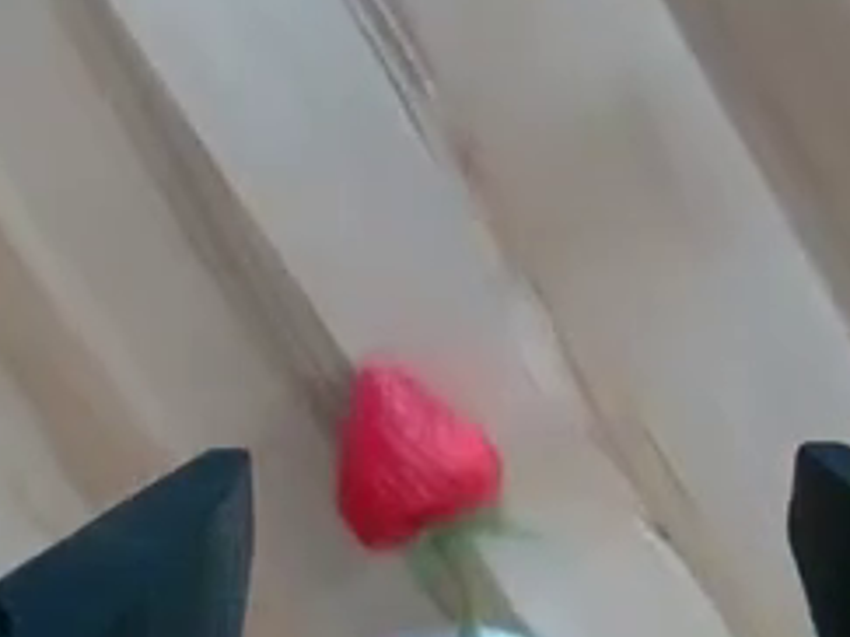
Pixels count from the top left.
The width of the red strawberry is 3.0 cm.
In camera coordinates, the red strawberry has a depth of 20.7 cm.
